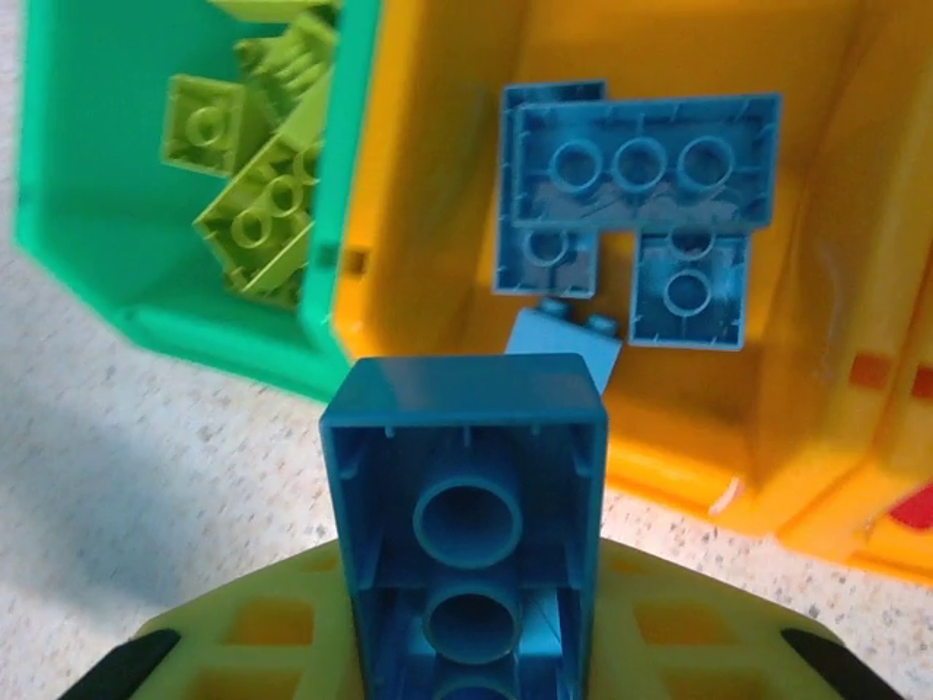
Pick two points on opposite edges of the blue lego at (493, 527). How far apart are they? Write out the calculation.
Real size ≈ 2.9 cm
Endpoints: (338, 527), (598, 527)
Size in the image = 598 - 338 = 260 px
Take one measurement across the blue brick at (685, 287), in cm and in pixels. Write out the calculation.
Real size ≈ 3.1 cm
Endpoints: (634, 284), (746, 291)
Size in the image = √((746 - 634)² + (291 - 284)²) = 112 px
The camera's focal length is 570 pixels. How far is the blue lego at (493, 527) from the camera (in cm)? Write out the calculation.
Depth = focal length × real size / size in the image = 570 × 2.9 / 260 = 6.4 cm
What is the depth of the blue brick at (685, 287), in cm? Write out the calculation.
Depth = focal length × real size / size in the image = 570 × 3.1 / 112 = 15.8 cm
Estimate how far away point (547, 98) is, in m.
0.172
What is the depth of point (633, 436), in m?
0.160
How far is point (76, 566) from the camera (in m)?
0.306
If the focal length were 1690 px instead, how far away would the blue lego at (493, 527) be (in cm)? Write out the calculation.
Depth = focal length × real size / size in the image = 1690 × 2.9 / 260 = 18.9 cm
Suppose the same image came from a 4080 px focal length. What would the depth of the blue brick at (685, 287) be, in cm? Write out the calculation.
Depth = focal length × real size / size in the image = 4080 × 3.1 / 112 = 112.9 cm
